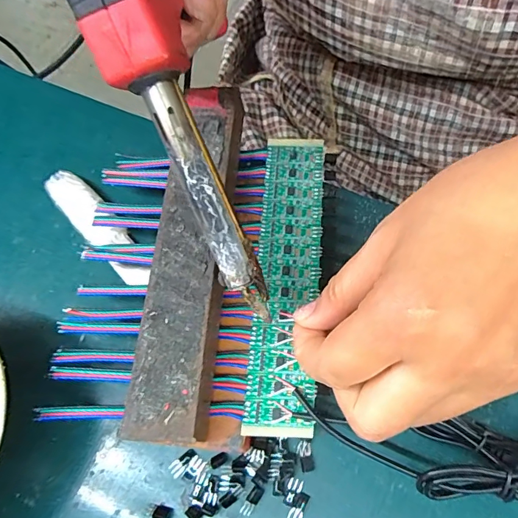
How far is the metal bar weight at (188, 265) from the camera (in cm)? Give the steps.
Endpoints: (192, 88), (188, 446)
Actual size ≈ 18.4 cm
Size in pixels = √((192 - 188)² + (446 - 88)²) = 358 px
Focal length ≈ 430 px
Distance = focal length × actual size / size in pixels = 430 × 18.4 / 358 = 22.1 cm
